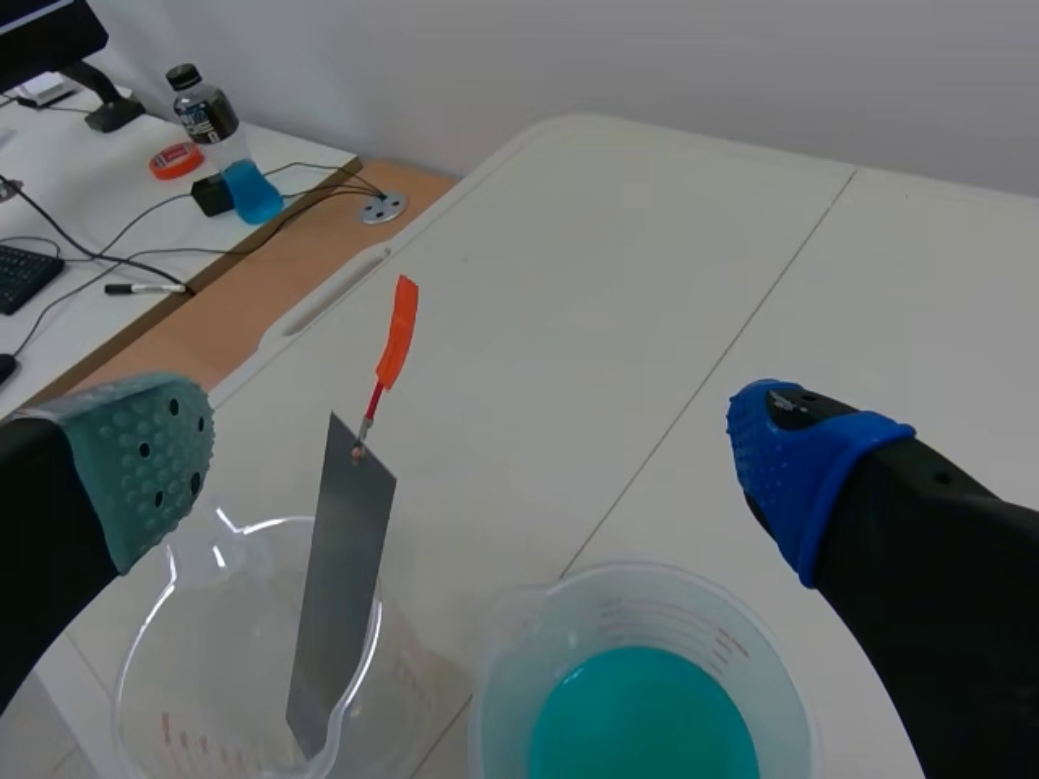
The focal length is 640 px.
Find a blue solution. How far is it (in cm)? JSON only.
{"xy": [637, 713], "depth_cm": 23.0}
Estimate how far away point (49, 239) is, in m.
1.032
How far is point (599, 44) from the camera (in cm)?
64.3
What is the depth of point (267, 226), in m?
0.938
